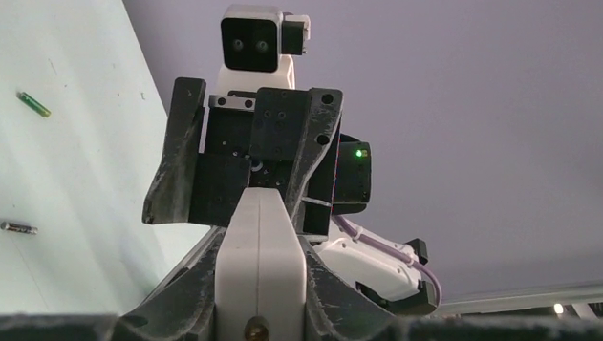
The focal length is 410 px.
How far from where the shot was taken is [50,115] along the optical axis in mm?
554

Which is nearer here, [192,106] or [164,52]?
[192,106]

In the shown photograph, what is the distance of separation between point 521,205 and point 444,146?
0.188 m

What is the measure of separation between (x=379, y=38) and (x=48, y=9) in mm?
555

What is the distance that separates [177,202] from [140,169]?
20.54 inches

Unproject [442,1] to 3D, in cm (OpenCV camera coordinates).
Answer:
(24.0, -28.9, 73.7)

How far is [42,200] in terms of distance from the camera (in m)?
0.515

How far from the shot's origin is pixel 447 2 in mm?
737

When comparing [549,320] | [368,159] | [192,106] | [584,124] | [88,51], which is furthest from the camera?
[584,124]

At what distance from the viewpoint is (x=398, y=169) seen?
845 millimetres

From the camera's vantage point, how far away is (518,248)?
0.851 metres

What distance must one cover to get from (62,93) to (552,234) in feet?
2.983

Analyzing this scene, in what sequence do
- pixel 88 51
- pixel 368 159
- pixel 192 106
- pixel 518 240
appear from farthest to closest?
pixel 518 240 > pixel 88 51 > pixel 368 159 > pixel 192 106

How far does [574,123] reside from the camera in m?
0.760

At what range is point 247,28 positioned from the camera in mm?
289

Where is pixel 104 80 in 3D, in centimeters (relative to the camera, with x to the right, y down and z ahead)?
(-33.9, -15.5, 68.7)

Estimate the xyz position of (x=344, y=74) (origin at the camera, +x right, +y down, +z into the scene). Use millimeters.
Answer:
(80, -183, 807)

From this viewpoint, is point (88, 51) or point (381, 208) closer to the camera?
point (88, 51)

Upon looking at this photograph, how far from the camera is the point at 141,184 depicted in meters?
0.718

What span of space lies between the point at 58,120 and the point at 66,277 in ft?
0.739

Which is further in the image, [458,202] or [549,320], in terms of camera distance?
[458,202]

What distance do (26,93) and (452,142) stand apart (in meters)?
0.717

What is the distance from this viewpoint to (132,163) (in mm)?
704
